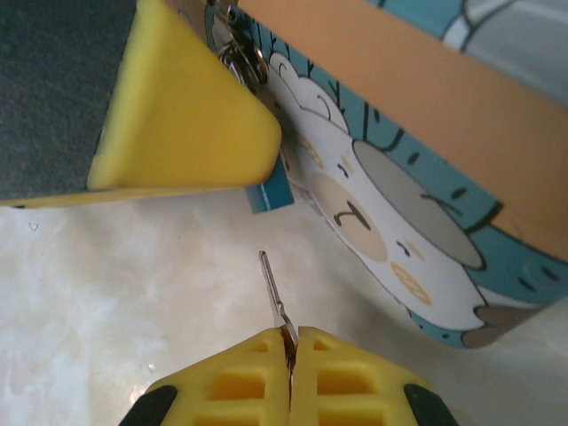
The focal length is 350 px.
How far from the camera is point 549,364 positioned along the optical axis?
0.10m

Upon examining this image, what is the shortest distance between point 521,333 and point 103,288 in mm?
154

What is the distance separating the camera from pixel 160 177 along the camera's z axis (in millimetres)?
64

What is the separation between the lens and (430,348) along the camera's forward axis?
0.10 meters

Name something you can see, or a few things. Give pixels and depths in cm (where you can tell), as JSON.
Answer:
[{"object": "padlock", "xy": [271, 190], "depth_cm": 8.8}, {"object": "thin metal key", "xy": [273, 287]}]

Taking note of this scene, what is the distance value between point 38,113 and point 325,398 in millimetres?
67

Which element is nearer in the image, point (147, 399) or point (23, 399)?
point (147, 399)

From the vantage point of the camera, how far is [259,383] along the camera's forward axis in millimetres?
70

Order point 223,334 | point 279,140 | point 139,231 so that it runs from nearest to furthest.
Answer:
point 279,140, point 223,334, point 139,231

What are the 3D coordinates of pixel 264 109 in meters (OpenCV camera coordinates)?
(-0.004, -0.025, 0.081)

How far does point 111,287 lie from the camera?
14.7 centimetres

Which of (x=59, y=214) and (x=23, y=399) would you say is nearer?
(x=23, y=399)

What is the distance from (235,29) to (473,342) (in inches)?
3.68

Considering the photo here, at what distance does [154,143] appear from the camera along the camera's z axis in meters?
0.06

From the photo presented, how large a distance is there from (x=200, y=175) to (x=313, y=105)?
28 millimetres

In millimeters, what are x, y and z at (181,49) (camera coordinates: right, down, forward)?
(-18, -30, 62)

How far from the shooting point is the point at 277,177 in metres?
0.09

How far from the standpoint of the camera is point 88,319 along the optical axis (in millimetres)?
143
